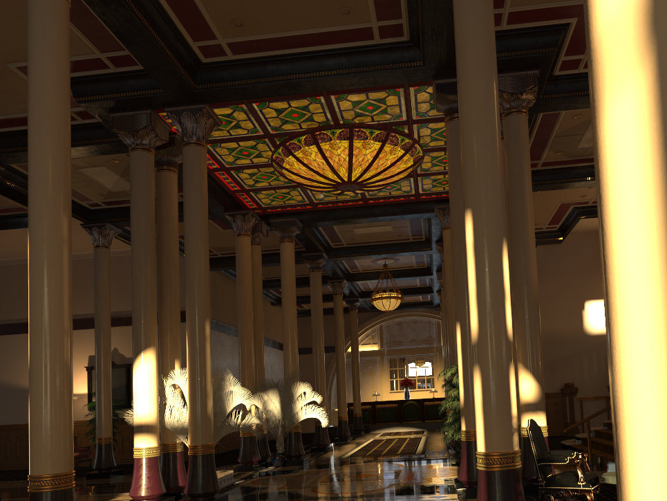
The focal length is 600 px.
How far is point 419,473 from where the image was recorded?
1053cm

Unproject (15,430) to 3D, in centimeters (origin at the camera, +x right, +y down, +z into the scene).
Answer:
(-930, 532, 1795)

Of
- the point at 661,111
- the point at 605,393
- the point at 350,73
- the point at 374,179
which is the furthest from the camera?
the point at 605,393

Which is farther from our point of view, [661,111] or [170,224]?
[170,224]

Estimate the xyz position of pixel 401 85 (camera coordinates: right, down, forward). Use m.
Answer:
(1.02, -2.46, 9.70)

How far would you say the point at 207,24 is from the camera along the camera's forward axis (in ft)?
27.3

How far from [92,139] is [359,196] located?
19.4 ft

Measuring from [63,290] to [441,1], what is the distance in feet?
16.8

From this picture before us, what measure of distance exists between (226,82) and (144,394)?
15.0 feet

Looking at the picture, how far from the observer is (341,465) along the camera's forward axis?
42.3 ft

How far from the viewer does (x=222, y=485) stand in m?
10.8

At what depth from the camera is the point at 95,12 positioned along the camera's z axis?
755 centimetres

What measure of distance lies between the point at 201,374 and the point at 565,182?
350 inches

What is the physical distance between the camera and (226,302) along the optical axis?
70.0 feet

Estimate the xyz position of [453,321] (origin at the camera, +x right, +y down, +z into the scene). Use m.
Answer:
(2.80, 1.62, 13.77)

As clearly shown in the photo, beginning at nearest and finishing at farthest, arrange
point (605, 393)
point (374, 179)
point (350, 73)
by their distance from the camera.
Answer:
point (350, 73) < point (374, 179) < point (605, 393)

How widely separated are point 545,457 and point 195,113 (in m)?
6.95

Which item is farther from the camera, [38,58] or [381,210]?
[381,210]

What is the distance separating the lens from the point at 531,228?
331 inches

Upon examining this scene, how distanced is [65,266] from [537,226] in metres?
14.5

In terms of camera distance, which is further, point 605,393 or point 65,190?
point 605,393

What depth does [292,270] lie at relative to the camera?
48.5 ft

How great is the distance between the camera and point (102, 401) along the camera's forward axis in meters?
13.9
